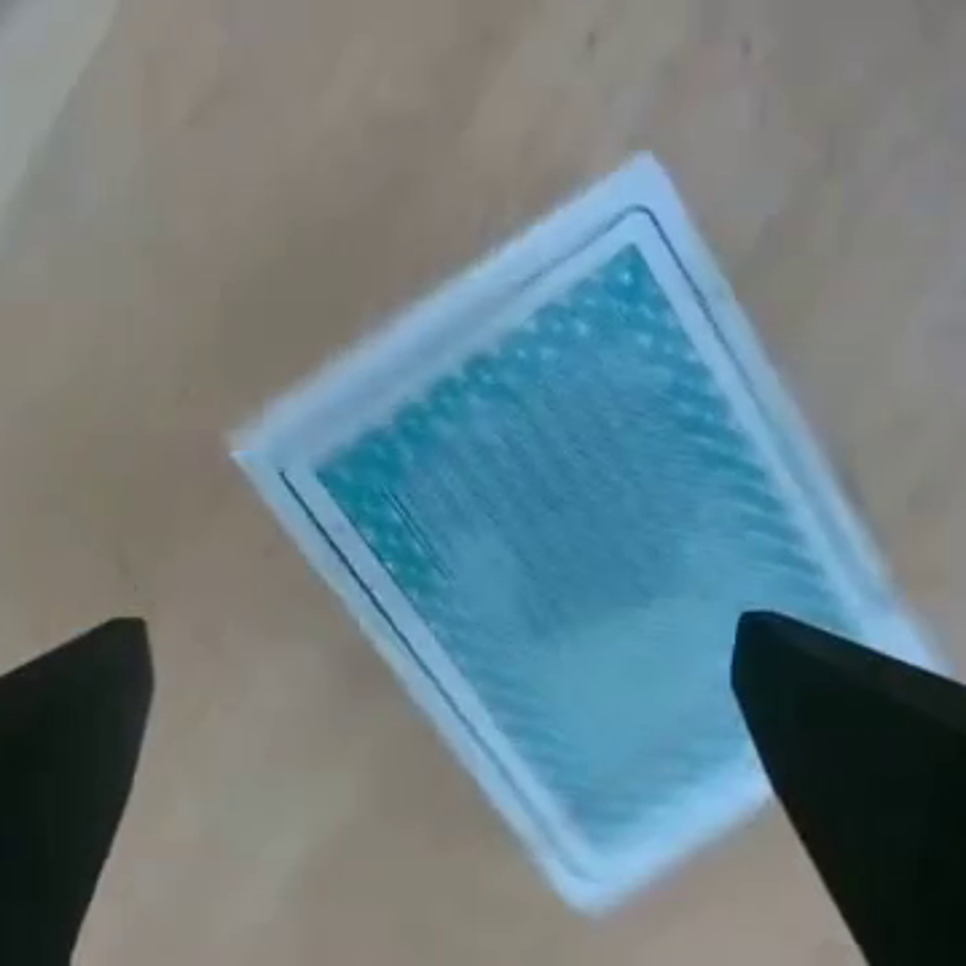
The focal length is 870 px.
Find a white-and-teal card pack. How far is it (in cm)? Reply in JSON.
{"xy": [580, 524], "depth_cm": 12.7}
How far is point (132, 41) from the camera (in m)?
0.11
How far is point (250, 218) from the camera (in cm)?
11.5
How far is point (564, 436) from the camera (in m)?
0.12
